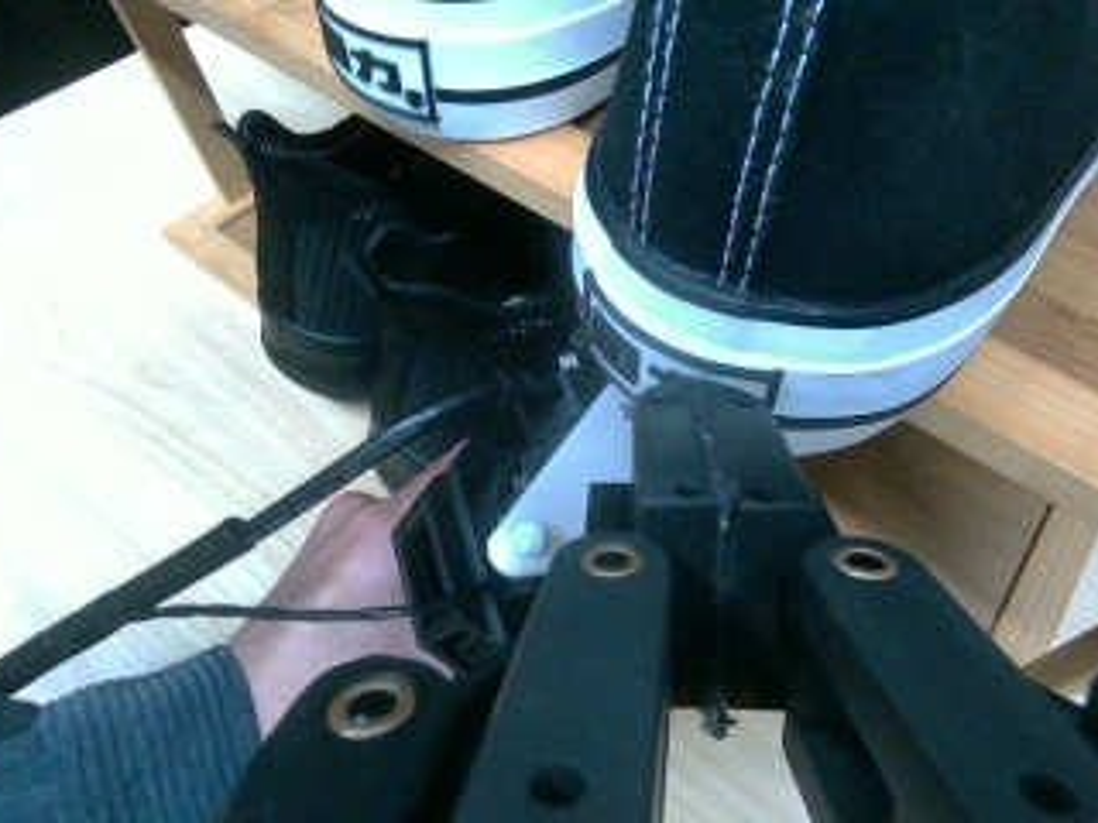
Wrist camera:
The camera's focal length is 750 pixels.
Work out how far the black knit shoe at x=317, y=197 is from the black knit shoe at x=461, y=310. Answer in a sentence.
Measured in 3D, the distance from the black knit shoe at x=317, y=197 to the black knit shoe at x=461, y=310 is 8.8 cm.
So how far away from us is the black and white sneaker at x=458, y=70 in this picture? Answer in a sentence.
The estimated depth of the black and white sneaker at x=458, y=70 from the camera is 14.8 cm.
